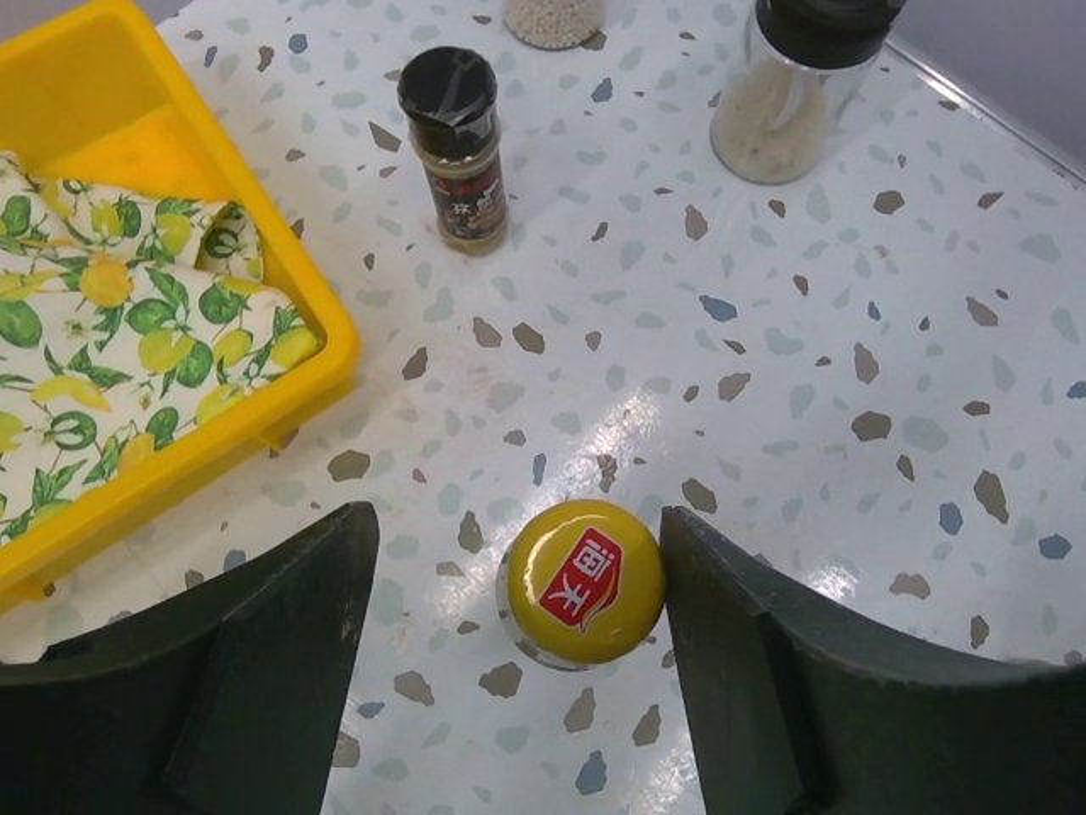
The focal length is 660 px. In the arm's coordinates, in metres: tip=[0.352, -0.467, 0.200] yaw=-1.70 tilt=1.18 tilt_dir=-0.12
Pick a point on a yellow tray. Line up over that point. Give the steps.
Yellow tray: pixel (104, 109)
Where the gripper would land: (517, 522)
Offset right in the image ≈ -0.247 m
Offset up in the image ≈ 0.257 m
Image right, in the arm's axes = (cos(yaw), sin(yaw)) = (cos(-1.70), sin(-1.70)) = (-0.129, -0.992)
Image up, in the arm's axes = (-sin(yaw), cos(yaw)) = (0.992, -0.129)
Move = offset right · image right + offset up · image up = -0.247 · (-0.129, -0.992) + 0.257 · (0.992, -0.129) = (0.287, 0.212) m
New position = tip + move = (0.352, -0.467) + (0.287, 0.212) = (0.639, -0.255) m
Length of the move = √(0.287² + 0.212²) = 0.357 m
Lined up before the move (within 0.02 m)? 0.357 ≥ 0.02, so no
